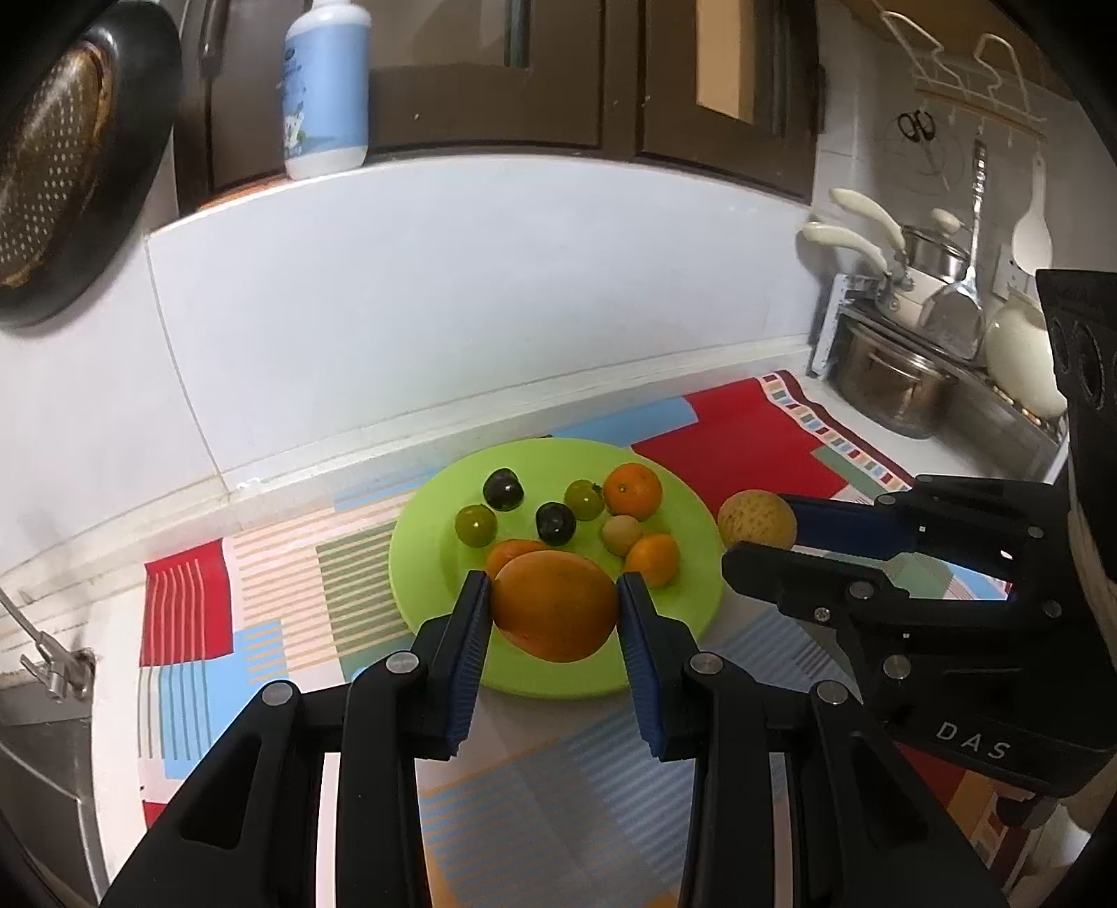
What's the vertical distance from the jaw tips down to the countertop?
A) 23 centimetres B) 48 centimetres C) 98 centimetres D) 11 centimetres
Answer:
D)
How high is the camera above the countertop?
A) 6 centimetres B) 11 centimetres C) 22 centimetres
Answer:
C)
